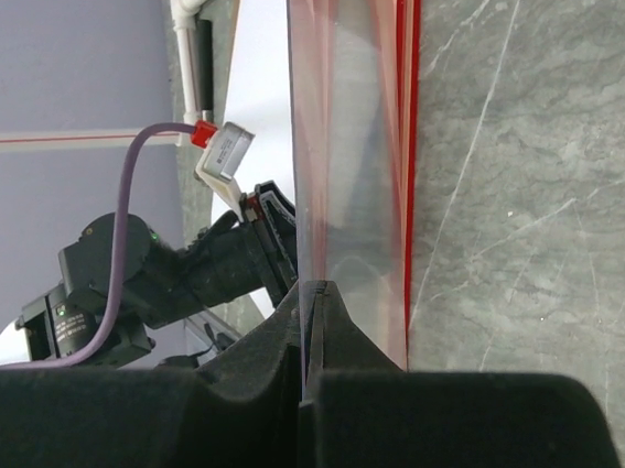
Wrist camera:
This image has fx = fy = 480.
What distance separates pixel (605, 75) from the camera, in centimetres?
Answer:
25.6 centimetres
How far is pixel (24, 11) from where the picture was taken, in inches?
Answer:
30.4 inches
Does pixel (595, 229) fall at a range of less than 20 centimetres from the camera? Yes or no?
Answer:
No
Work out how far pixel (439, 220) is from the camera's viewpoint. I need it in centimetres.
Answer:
37.8 centimetres
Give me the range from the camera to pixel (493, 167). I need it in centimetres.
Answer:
32.7 centimetres
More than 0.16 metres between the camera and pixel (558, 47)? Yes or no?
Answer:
Yes
